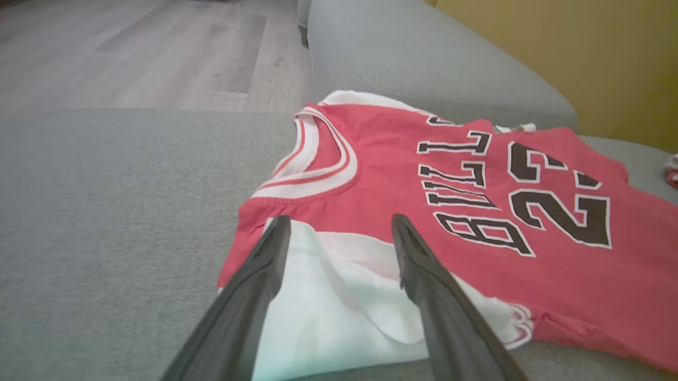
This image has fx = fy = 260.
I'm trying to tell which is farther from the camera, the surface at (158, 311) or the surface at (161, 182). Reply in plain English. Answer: The surface at (161, 182) is further.
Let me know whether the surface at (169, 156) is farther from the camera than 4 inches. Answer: yes
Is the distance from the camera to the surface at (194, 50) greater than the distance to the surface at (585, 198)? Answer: yes
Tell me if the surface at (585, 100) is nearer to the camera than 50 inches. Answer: yes
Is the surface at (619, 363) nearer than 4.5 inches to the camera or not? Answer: no
